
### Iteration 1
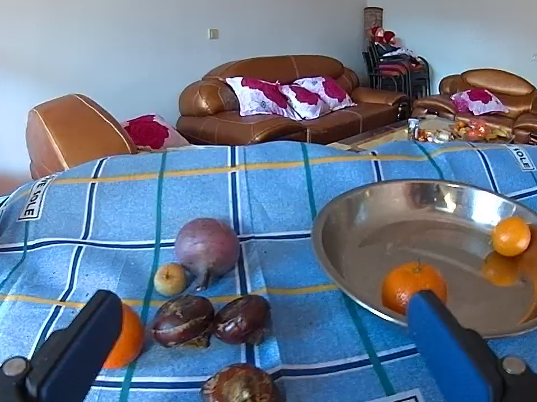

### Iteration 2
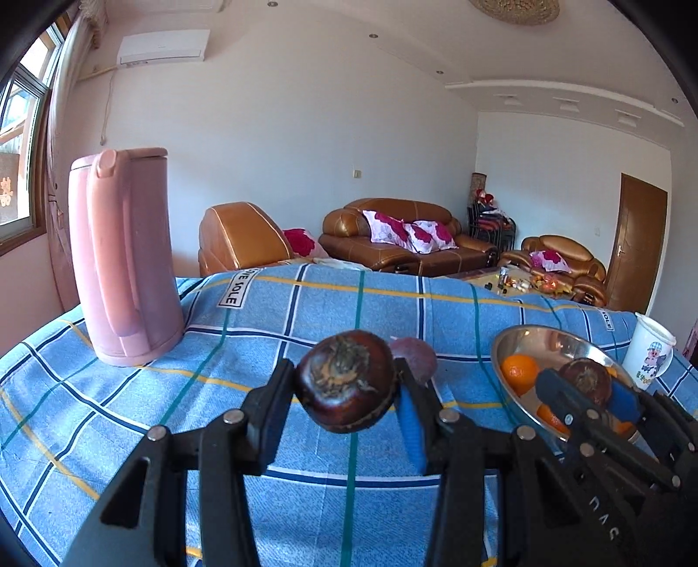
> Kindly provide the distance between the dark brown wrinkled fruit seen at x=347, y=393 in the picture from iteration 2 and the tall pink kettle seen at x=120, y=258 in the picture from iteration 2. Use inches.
7.5 inches
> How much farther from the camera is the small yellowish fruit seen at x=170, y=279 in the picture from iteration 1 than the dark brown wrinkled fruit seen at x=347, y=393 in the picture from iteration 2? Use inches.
6.2 inches
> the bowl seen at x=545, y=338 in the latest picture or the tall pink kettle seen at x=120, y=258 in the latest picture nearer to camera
The tall pink kettle
